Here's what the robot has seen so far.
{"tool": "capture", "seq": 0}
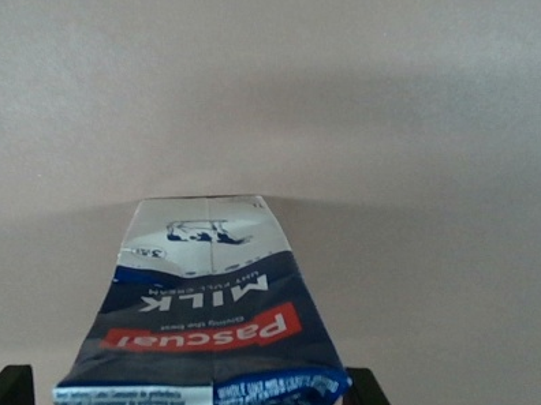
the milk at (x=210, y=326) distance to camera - 0.142 metres
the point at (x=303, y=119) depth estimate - 0.300 metres
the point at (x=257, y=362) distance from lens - 0.122 metres
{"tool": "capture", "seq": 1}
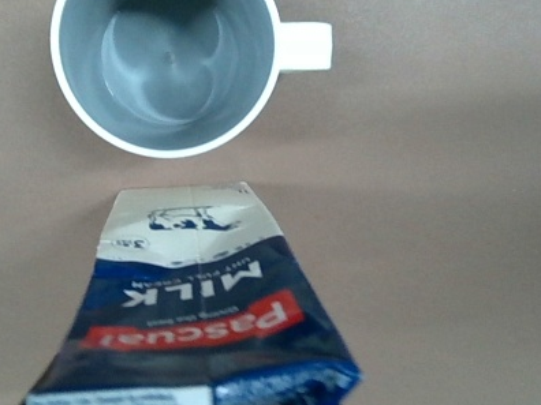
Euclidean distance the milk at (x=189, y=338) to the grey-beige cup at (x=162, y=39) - 0.188 metres
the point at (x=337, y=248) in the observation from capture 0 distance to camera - 0.317 metres
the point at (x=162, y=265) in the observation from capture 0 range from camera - 0.192 metres
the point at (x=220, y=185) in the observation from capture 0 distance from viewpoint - 0.301 metres
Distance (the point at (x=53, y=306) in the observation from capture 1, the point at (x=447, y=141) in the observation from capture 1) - 0.241 metres
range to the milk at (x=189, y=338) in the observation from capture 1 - 0.124 metres
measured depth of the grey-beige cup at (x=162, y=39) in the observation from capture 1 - 0.268 metres
